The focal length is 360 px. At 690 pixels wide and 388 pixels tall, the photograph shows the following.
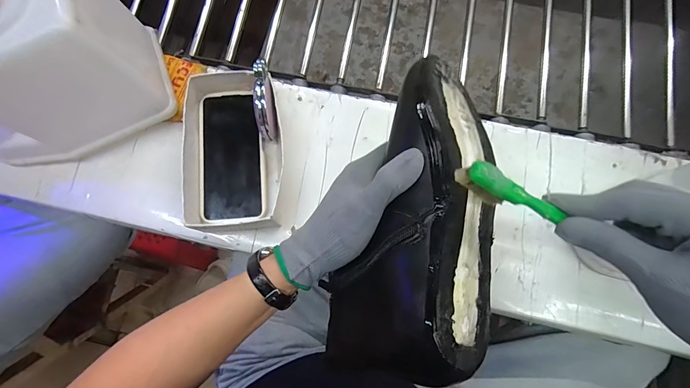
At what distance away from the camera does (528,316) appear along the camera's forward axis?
1.372ft

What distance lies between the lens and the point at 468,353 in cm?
21.8

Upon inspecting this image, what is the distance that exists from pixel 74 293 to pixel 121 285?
611 mm

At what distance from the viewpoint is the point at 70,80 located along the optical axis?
389mm

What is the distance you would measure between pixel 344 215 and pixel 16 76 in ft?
1.124

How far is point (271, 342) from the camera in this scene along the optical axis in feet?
1.614

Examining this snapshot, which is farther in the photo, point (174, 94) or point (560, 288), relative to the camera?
point (174, 94)

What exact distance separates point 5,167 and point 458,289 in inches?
22.86

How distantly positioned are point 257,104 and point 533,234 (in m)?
0.359

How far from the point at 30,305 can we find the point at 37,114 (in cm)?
32.9

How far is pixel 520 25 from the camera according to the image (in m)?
0.709

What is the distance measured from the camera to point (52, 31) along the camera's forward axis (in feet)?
1.071

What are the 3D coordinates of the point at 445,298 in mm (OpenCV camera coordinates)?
(60, 63, 220)

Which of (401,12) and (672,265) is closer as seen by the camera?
(672,265)

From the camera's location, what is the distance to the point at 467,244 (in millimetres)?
247

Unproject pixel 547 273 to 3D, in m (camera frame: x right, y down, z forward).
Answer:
(0.237, 0.093, 0.426)

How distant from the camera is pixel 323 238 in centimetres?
27.1

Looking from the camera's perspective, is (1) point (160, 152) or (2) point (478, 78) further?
(2) point (478, 78)

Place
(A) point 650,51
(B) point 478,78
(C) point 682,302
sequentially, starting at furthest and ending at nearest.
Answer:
(B) point 478,78 → (A) point 650,51 → (C) point 682,302

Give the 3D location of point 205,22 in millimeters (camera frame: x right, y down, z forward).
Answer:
(-219, -268, 570)

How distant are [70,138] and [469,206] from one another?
482 millimetres

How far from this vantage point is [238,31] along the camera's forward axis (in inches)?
22.30

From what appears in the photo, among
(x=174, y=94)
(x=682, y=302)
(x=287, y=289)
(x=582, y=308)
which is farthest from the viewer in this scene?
(x=174, y=94)
